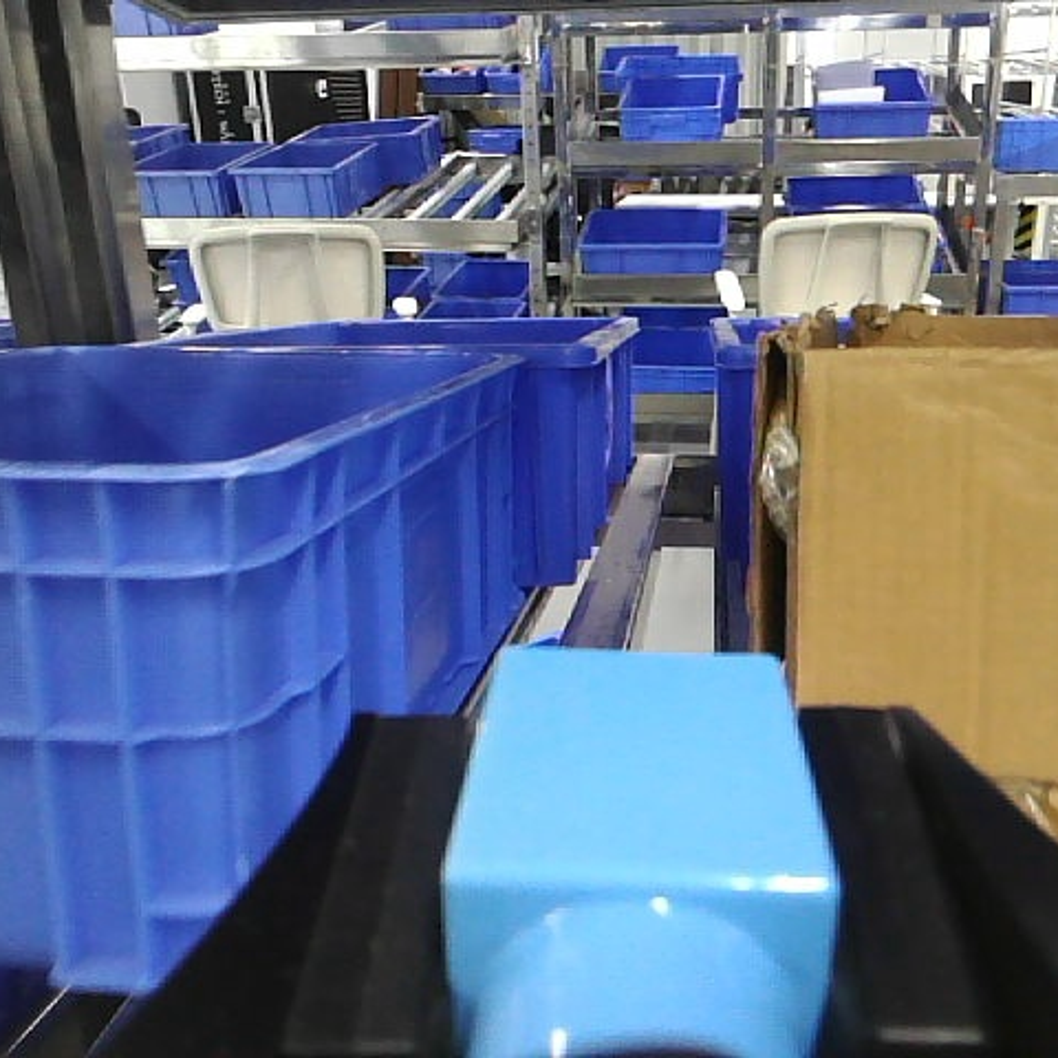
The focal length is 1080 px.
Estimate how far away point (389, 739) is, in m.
0.101
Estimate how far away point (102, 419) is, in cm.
71.0
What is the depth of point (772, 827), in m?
0.085
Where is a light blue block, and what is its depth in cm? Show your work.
Location: (642, 891)
Edges: (448, 853), (829, 853)
Apparent size = 829 - 448 = 381 px
Actual size ≈ 2.9 cm
Depth = focal length * actual size / apparent size = 1080 * 2.9 / 381 = 8.2 cm
